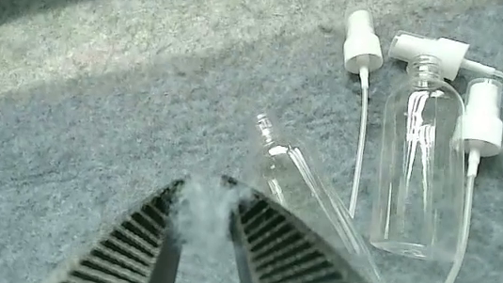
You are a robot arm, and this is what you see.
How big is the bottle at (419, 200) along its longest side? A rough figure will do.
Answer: Around 0.11 metres
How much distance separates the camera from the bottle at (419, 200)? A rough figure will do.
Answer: Around 0.24 metres
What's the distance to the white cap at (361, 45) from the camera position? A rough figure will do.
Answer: Around 0.26 metres
